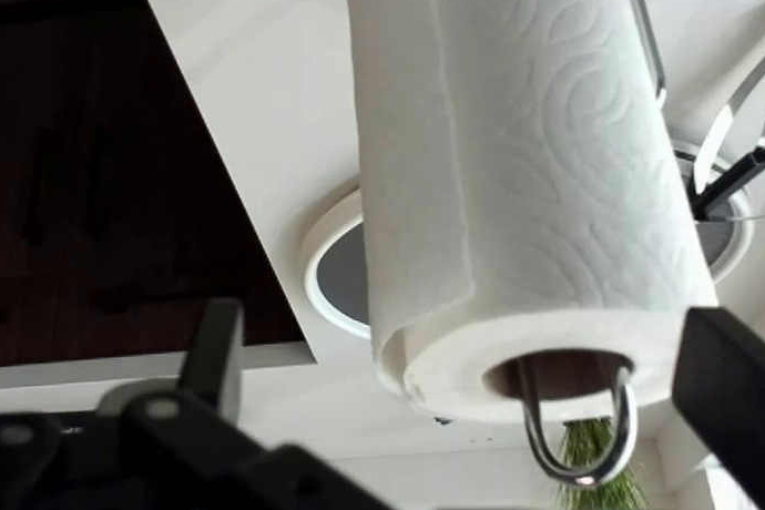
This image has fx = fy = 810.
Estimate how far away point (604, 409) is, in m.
0.247
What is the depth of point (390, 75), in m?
0.254
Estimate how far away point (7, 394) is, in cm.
130.3
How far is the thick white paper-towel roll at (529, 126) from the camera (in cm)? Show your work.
Real size ≈ 9.0 cm
Opposite edges: (359, 138), (663, 117)
Apparent size = √((663 − 359)² + (138 − 117)²) = 305 px
Depth = focal length × real size ÷ apparent size = 810 × 9.0 ÷ 305 = 23.9 cm
